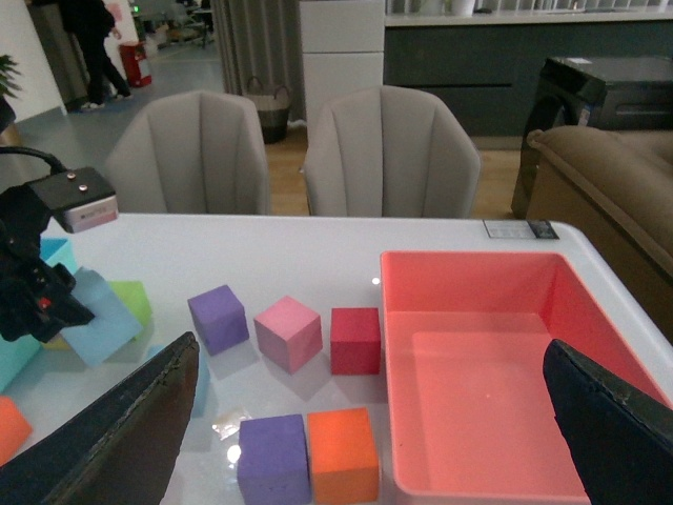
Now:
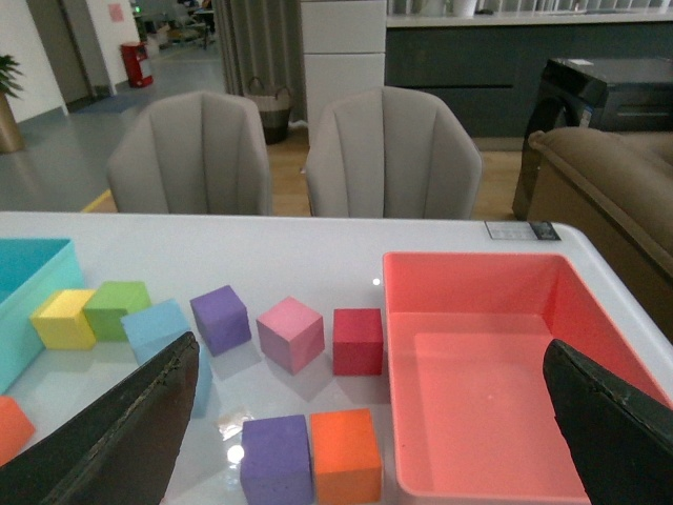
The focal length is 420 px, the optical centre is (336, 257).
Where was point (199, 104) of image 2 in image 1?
[197, 104]
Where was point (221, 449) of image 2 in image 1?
[218, 449]
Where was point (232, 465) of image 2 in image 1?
[230, 465]
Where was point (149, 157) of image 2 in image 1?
[148, 156]
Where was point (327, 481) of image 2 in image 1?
[324, 480]
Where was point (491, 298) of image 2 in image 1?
[489, 297]
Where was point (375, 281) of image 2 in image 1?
[375, 280]
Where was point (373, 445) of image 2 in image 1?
[371, 444]
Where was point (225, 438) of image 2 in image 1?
[223, 437]
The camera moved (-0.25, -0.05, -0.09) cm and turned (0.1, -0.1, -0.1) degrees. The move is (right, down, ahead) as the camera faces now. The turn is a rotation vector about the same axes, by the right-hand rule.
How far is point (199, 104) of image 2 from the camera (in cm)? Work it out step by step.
Match in image 1: (197, 104)
Lens distortion: small
Without the rotation = (197, 104) rotated by (-0.1, 0.1, 0.1) degrees = (198, 105)
Disparity in x = 198 - 199 = -1 px, too small to triangulate
Depth by eye ~ 112.2 cm
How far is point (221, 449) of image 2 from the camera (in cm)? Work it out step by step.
Match in image 1: (218, 449)
Lens distortion: small
Without the rotation = (218, 449) rotated by (-0.1, 0.1, 0.1) degrees = (218, 450)
Disparity in x = 218 - 221 = -3 px, too small to triangulate
Depth by eye ~ 45.8 cm
